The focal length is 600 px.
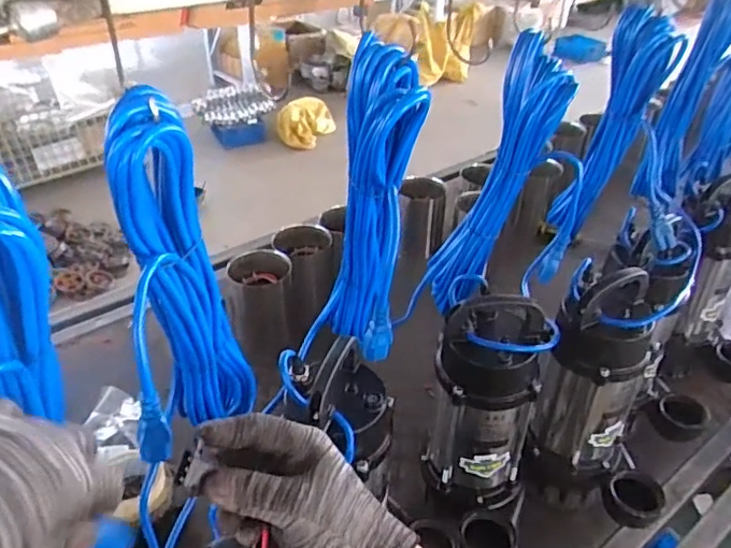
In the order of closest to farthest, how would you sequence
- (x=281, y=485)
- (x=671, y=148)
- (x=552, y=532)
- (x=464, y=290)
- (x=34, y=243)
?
(x=34, y=243)
(x=281, y=485)
(x=464, y=290)
(x=552, y=532)
(x=671, y=148)

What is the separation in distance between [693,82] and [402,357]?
67.3cm

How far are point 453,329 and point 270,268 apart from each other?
1.775 feet

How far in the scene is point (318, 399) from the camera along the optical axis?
0.59m

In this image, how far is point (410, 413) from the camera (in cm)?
110.4

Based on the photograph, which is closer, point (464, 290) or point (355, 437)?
point (355, 437)

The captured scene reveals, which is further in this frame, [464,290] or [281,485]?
[464,290]

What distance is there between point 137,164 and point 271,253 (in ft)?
2.55

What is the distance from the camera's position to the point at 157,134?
40.7 centimetres

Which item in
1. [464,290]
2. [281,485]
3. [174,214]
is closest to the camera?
[281,485]

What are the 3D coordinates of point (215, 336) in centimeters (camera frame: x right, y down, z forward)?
(-13.9, 5.8, 55.7)

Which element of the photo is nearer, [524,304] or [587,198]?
[524,304]

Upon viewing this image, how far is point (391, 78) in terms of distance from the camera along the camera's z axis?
0.52 meters

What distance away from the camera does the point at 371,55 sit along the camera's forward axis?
0.53m

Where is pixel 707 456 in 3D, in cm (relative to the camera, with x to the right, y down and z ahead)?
(58.4, 31.1, 102.8)

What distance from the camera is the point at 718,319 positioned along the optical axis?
1.14m

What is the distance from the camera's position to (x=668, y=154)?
100.4 cm

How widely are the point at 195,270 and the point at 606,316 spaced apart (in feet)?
1.78

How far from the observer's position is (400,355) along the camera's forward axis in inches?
45.39

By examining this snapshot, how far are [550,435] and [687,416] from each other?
239 mm

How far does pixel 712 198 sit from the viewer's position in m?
0.97

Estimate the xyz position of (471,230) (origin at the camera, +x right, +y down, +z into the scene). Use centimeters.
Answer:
(13.7, -5.6, 77.7)

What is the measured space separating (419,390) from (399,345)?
9.5 cm
